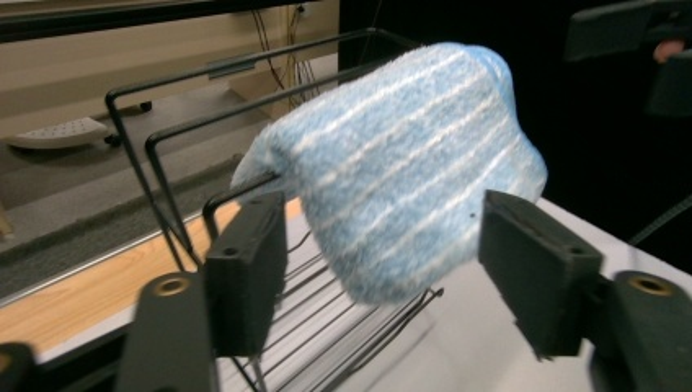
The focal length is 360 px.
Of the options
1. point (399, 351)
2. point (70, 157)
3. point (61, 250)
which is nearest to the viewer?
point (399, 351)

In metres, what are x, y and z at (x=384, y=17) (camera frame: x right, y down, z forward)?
(0.146, -0.688, 1.356)

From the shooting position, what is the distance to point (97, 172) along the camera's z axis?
145.0cm

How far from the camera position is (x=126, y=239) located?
120.8 centimetres

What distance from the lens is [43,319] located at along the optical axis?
37.1 centimetres

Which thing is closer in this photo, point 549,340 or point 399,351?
point 549,340

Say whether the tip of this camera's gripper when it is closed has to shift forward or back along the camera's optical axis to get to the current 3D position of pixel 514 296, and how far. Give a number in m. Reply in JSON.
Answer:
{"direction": "back", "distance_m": 0.030}

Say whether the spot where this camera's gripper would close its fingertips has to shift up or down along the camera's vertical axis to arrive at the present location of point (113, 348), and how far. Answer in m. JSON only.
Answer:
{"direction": "down", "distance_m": 0.019}

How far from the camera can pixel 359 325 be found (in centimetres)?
37.4

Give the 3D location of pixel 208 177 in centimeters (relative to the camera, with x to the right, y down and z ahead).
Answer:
(-58.0, -8.0, 148.3)

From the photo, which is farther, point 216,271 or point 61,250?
point 61,250

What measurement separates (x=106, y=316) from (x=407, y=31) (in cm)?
130.2

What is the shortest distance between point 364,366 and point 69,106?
1.28m

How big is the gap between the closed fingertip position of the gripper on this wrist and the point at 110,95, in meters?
0.15

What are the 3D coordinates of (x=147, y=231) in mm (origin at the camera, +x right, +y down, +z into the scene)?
(-697, 122, 1237)

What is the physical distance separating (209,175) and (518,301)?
1.54 metres

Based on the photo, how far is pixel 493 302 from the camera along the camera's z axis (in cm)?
40.7

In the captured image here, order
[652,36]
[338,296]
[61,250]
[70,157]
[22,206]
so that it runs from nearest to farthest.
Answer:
[652,36] < [338,296] < [61,250] < [22,206] < [70,157]

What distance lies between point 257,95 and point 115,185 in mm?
813

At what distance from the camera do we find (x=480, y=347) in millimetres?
365

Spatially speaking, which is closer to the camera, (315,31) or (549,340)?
(549,340)

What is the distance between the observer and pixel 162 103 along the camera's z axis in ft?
6.22

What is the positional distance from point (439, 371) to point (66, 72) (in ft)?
4.31

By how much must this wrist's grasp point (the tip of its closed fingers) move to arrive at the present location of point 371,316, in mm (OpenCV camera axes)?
(17, 123, 271)

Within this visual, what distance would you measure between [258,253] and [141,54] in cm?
138.6

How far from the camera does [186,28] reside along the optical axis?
123.5cm

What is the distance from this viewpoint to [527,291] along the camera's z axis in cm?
7.9
